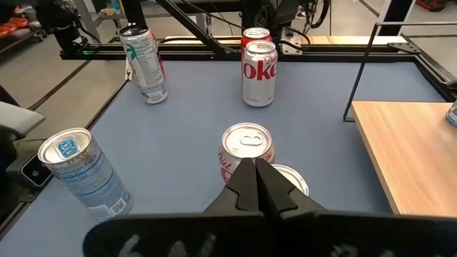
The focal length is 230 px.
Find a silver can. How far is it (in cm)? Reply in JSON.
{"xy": [246, 138], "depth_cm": 25.6}
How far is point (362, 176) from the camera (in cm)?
35.7
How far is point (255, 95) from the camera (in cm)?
46.5
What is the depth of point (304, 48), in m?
0.652
